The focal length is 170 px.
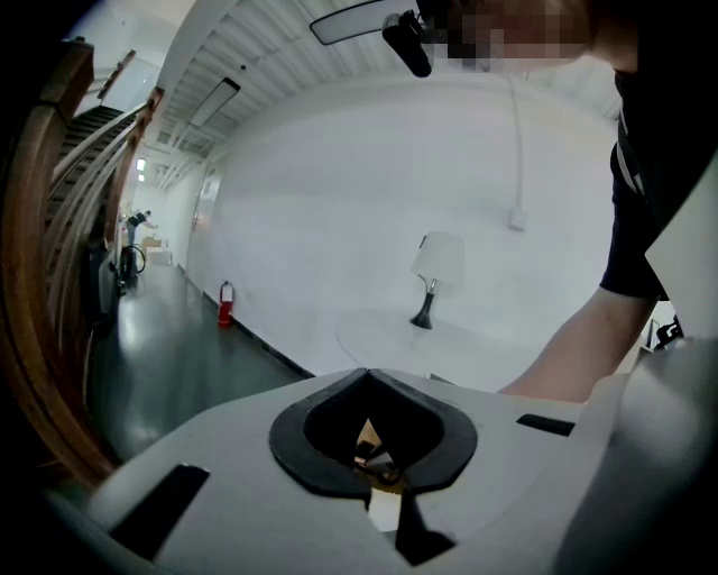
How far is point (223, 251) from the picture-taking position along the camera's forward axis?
1576 mm

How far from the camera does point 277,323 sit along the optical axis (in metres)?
1.228

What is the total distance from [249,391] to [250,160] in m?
2.179

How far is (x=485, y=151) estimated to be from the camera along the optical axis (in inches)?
25.31

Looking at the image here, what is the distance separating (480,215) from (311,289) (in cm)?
105.4

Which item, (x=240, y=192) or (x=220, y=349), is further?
(x=240, y=192)

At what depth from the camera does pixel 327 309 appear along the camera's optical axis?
1041 millimetres

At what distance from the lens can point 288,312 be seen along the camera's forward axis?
117.3 centimetres

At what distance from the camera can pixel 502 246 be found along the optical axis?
66.2cm

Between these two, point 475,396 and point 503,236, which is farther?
point 503,236

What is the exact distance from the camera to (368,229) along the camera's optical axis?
0.918 meters

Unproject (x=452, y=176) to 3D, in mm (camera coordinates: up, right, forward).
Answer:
(564, 460, 728)

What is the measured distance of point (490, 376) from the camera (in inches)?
13.72

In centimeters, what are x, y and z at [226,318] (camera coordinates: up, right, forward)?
(-31.8, -134.7, 138.8)

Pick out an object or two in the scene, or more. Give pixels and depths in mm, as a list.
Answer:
- red fire extinguisher (227, 303): 1388 mm
- small lamp (431, 276): 535 mm

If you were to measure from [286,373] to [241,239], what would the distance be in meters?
1.290

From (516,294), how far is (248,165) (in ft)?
8.237

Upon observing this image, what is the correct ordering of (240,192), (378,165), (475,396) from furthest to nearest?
(240,192)
(378,165)
(475,396)
